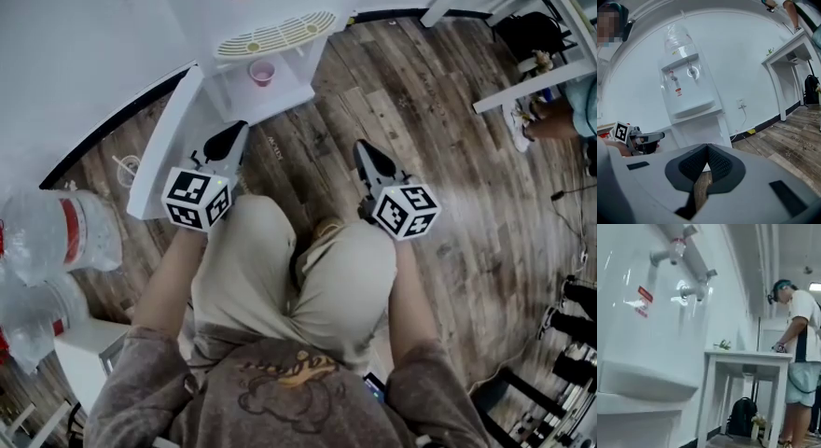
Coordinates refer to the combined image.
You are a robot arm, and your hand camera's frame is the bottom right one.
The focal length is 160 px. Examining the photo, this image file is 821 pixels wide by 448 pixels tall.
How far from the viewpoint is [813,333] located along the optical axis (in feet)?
3.782

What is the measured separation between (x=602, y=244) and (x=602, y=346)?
4.81 inches

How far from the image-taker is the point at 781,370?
1.016 metres

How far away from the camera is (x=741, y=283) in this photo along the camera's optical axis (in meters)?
2.756

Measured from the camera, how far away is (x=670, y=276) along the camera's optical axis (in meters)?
0.322

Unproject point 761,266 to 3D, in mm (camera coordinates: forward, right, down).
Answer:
(2992, 968, -1310)

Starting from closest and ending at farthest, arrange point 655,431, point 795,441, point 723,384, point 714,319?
point 655,431 → point 795,441 → point 714,319 → point 723,384

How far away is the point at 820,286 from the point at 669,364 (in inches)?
159.92

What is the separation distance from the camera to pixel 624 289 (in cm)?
20.3

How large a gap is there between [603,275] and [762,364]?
1081mm

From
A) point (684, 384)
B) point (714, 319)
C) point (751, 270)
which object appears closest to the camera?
point (684, 384)

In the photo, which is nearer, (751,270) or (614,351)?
(614,351)

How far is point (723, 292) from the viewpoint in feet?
5.615

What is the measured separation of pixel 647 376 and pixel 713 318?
1.260 m

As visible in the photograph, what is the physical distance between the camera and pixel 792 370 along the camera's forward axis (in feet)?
3.745

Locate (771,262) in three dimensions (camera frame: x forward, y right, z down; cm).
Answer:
(290.2, 114.1, -137.2)

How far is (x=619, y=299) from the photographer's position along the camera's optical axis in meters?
0.194

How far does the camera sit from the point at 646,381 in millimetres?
172

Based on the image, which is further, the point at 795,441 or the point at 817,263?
the point at 817,263

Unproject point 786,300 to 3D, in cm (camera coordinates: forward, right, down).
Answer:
(145.1, 70.4, -34.4)

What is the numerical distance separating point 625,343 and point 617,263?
0.102 meters
